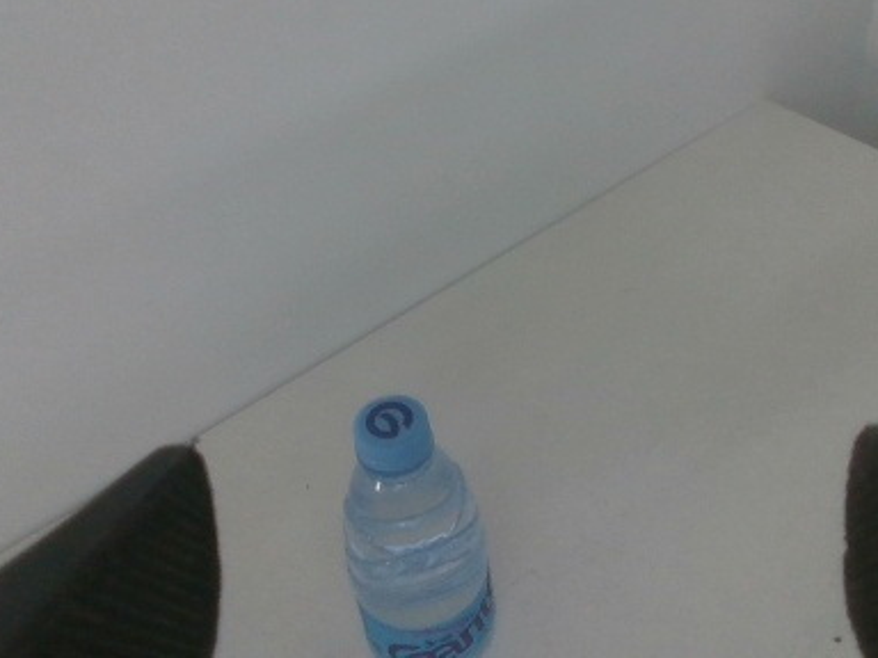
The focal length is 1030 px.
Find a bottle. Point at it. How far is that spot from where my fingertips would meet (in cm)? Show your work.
Where the fingertips would meet: pixel (530, 517), depth ≈ 11.9 cm
Bottle: pixel (417, 556), depth ≈ 43.1 cm
Forward = object depth − fingertip depth = 43.1 − 11.9 = 31.2 cm
Right of the fingertips ≈ -3.7 cm
Down from the fingertips ≈ 9.7 cm
Straight-line distance = √(forward² + right² + down²) = √(31.2² + (-3.7)² + 9.7²) = 32.9 cm
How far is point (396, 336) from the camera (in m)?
0.735
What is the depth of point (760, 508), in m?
0.593
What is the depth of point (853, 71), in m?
0.962
